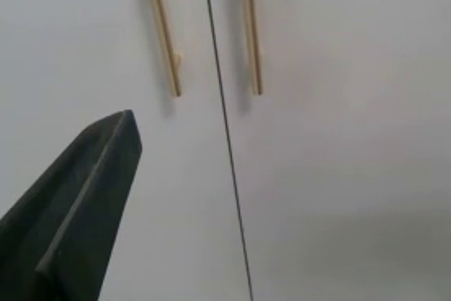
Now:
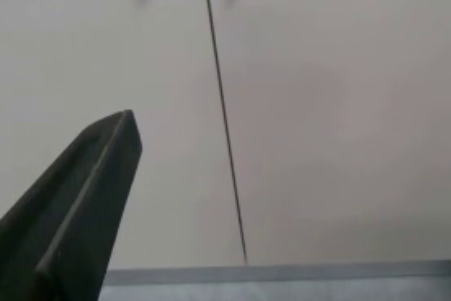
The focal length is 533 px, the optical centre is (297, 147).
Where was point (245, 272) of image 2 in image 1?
out of view
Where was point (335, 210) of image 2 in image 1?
[334, 271]
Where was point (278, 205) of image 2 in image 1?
[283, 267]
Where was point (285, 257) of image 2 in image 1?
out of view
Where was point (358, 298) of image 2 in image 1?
out of view
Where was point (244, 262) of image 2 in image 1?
out of view
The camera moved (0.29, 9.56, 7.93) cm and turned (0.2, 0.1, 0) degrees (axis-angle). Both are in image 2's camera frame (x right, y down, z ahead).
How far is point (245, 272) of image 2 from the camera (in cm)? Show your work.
Same point in image 1: out of view, so can't triangulate
Estimated depth ≈ 81.3 cm
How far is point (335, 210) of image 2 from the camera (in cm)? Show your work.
Same point in image 1: (334, 271)
Lens distortion: small
With the camera's turn undone = (334, 271) rotated by (-0.2, -0.1, 0) degrees = (333, 273)
Disparity in y = 273 − 210 = 63 px
Pixels from centre = 273 − 147 = 126 px
Depth = (focal length × move down − pixels from centre × move ahead) ÷ disparity = (533 × 9.56 − 126 × 7.93) ÷ 63 = (5095.48 − 999.18) ÷ 63 = 4096.3 ÷ 63 = 65.0 cm
